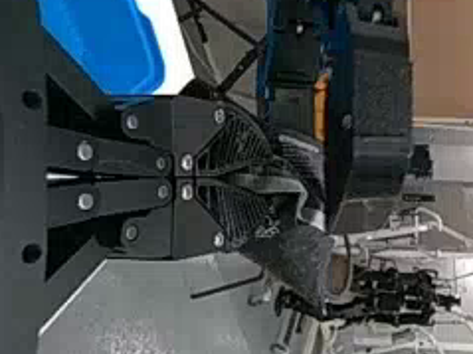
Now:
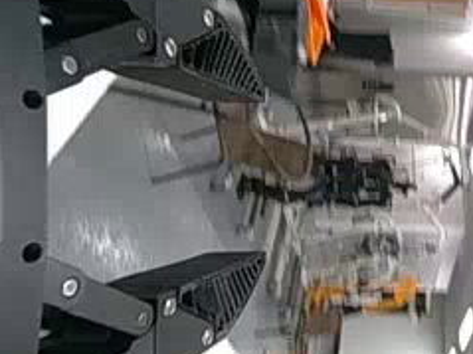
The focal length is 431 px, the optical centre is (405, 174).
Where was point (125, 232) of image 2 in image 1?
[158, 353]
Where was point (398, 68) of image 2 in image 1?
[438, 179]
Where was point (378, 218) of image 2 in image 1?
[420, 335]
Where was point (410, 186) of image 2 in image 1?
[453, 300]
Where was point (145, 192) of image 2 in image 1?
[183, 310]
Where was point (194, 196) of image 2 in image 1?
[232, 313]
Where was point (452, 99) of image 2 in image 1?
out of view
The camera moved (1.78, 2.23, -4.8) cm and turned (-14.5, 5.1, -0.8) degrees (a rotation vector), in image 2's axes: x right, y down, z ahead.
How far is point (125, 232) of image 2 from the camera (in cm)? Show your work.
Match in image 1: (158, 353)
Lens distortion: small
Corrected for the turn = (158, 353) rotated by (14.5, -5.1, 0.8) degrees = (122, 238)
Shift in y = 238 − 232 = 6 px, too small to triangulate
Depth ≈ 197.8 cm
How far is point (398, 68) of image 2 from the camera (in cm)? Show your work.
Match in image 1: (438, 179)
Lens distortion: small
Corrected for the turn = (438, 179) rotated by (14.5, -5.1, 0.8) degrees = (400, 68)
Shift in x = 400 − 398 = 2 px, too small to triangulate
Depth ≈ 532.1 cm
